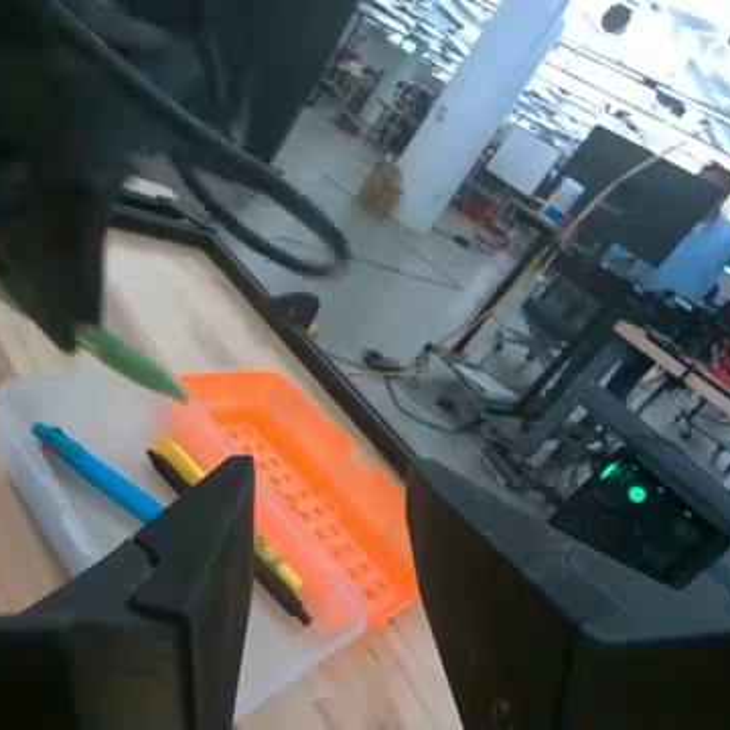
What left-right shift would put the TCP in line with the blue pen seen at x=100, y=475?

That's 0.108 meters left.

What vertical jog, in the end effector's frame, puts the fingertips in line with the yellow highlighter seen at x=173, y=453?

Move the gripper 0.146 meters down.

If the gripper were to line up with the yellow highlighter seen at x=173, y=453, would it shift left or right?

Left, no doubt.

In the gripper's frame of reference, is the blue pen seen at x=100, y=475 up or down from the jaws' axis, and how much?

You'd move 0.133 meters down.

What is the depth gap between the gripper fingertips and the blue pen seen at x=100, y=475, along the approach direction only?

Estimated 0.235 meters.

